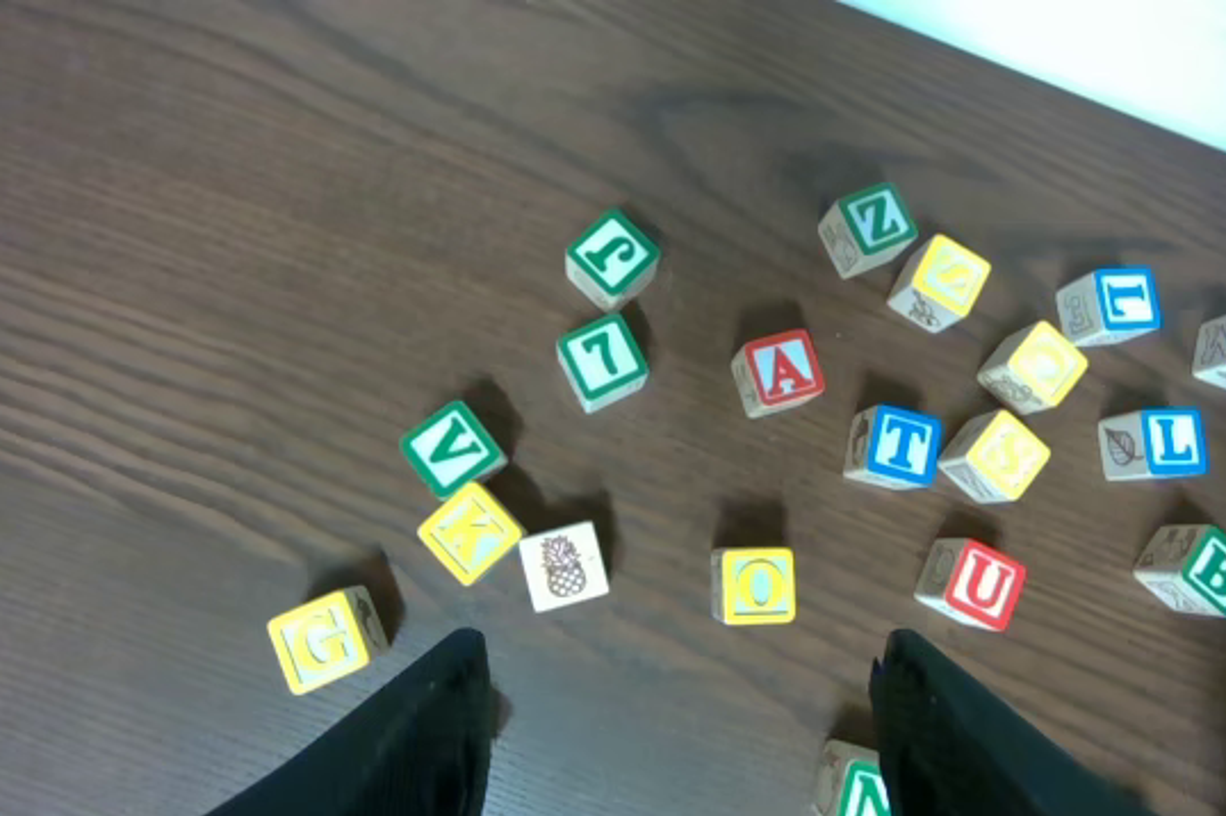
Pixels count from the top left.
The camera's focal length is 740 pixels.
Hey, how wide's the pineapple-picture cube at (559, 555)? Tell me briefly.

0.030 metres, roughly.

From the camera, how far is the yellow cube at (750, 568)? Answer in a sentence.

Its depth is about 0.303 metres.

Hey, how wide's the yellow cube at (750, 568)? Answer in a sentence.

My estimate is 0.033 metres.

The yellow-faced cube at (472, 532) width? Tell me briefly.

0.031 metres or so.

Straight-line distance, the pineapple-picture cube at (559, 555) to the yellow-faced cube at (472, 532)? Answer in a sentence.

It's about 0.035 metres.

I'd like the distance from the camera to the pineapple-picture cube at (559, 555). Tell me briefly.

Roughly 0.294 metres.

